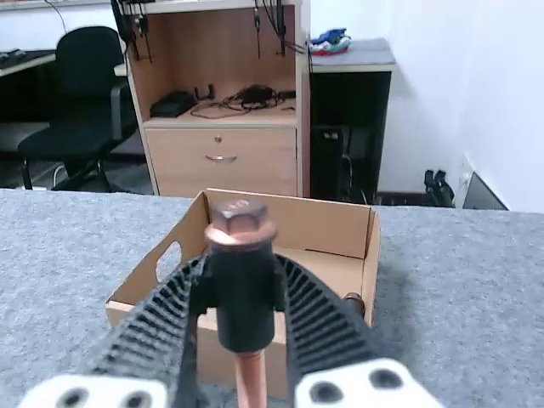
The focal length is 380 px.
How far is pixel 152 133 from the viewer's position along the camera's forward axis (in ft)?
3.684

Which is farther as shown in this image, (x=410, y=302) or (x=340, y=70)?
(x=340, y=70)

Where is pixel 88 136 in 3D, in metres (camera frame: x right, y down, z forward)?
(-0.733, -0.260, 1.603)

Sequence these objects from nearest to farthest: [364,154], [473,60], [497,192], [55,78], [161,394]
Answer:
[161,394] → [497,192] → [473,60] → [364,154] → [55,78]

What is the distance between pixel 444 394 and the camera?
0.930ft

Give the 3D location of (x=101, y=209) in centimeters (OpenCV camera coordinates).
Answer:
(-23.1, 1.4, 54.4)

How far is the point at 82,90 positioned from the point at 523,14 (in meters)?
1.663

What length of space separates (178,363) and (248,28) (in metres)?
1.193

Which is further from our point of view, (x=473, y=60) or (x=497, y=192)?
(x=473, y=60)

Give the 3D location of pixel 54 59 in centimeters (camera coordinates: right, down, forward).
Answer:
(-97.1, -64.0, 178.0)

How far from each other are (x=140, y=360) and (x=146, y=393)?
0.40 inches

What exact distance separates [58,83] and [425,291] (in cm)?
186.5

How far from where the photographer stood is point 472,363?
304 mm

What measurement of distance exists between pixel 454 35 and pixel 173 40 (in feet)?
2.914

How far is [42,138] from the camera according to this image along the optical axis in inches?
63.94

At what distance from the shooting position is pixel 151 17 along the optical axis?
1122 millimetres

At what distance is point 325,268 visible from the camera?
1.344 ft

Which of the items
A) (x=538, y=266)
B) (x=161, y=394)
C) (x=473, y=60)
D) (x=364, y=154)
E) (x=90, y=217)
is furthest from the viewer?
(x=364, y=154)

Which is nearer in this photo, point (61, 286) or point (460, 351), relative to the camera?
point (460, 351)

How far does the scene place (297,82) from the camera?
3.416 ft

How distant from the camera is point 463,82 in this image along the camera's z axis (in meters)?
1.301

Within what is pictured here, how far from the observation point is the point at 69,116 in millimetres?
1867

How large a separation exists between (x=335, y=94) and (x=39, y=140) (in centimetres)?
122.5
